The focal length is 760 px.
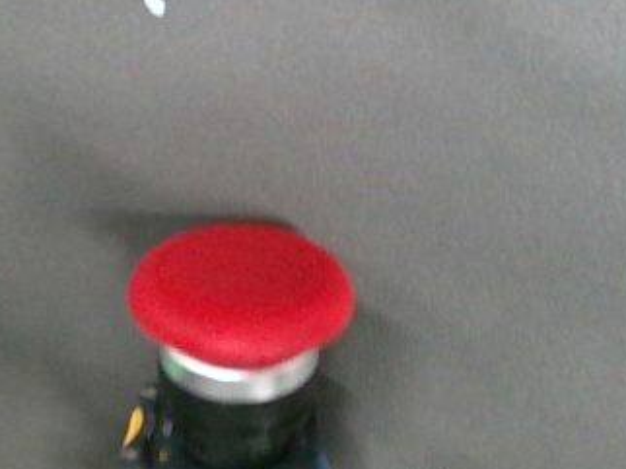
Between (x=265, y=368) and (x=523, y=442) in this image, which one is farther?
(x=523, y=442)

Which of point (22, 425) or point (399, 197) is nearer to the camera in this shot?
point (399, 197)

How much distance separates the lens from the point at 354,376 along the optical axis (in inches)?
6.12

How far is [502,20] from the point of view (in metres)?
0.128

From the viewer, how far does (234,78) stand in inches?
5.16

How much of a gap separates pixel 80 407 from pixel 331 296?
6.8 centimetres

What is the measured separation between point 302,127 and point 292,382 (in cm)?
4.5

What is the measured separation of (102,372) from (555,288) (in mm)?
92

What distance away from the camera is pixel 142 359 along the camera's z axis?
0.154 metres

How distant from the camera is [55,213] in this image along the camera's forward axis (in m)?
0.141

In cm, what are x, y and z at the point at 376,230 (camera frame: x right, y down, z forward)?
(1.1, -0.1, 14.2)

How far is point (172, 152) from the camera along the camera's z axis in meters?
0.136

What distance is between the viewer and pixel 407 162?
0.450 ft

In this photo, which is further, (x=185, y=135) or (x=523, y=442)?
(x=523, y=442)

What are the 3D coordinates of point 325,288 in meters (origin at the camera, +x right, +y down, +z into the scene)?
(0.002, 0.009, 0.127)

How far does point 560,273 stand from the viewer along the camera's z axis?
0.146 meters

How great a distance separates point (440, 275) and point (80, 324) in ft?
0.238

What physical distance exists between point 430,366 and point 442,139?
47mm

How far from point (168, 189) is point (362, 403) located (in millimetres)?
60

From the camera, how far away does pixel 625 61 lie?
0.130 metres

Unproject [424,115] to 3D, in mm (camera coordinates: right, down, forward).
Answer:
(19, -21, 134)
